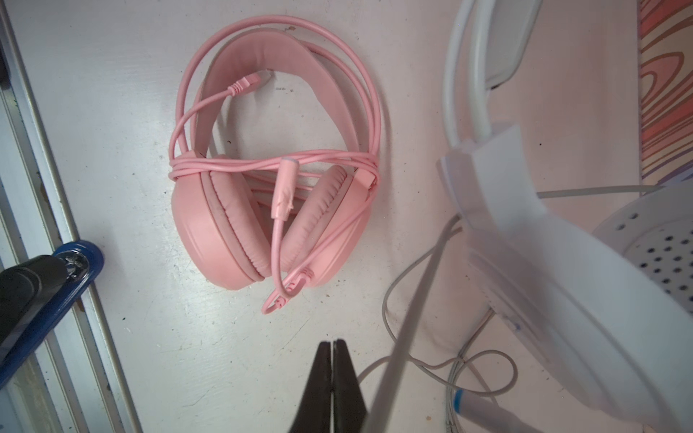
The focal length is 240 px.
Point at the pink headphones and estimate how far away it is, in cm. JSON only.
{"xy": [236, 253], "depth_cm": 16.6}
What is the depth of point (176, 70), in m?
0.23
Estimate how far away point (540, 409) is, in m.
0.36
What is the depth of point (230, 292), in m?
0.26
